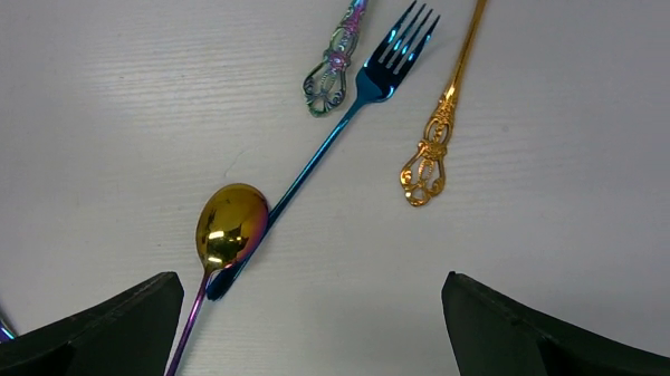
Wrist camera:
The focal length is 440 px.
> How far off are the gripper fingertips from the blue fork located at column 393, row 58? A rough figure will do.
From the end effector fingertips to the blue fork located at column 393, row 58 it is 16 cm.
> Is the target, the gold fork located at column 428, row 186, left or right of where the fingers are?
Measured against the claw, the gold fork located at column 428, row 186 lies right.
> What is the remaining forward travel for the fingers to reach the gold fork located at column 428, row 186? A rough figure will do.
Along the tool axis, the gold fork located at column 428, row 186 sits beyond the tool tip by 10 cm.
